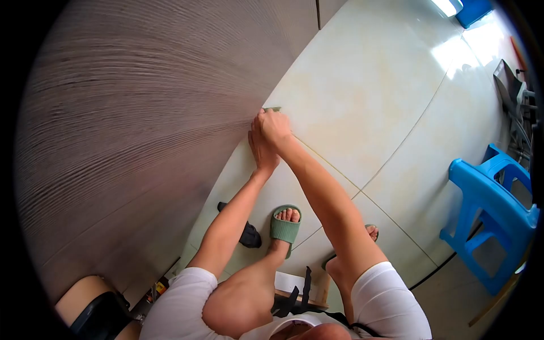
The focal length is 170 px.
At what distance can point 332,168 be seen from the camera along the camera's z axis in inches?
19.83

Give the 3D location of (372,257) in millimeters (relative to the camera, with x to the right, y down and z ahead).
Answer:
(131, 129, 193)

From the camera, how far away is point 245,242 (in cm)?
62.6

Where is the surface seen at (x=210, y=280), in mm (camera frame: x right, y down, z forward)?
(-108, 184, 216)

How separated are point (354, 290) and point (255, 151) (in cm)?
40.6

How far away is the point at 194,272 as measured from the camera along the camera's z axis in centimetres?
21.0

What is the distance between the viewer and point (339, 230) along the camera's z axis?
0.838 feet

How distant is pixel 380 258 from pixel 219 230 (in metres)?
0.30

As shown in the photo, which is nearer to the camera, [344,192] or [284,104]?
[344,192]

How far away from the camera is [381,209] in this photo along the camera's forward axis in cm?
50.3

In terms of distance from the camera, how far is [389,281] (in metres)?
0.16

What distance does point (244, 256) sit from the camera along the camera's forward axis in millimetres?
640

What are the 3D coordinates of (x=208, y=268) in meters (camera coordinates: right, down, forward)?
(-0.124, 0.182, 0.248)

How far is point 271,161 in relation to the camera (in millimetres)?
459

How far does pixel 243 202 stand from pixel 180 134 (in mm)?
235

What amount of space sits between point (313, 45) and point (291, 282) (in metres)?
0.82

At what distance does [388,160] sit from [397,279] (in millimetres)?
382

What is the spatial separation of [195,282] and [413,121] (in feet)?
2.12

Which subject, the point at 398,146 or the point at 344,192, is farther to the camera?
the point at 398,146

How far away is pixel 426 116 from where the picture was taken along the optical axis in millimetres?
381
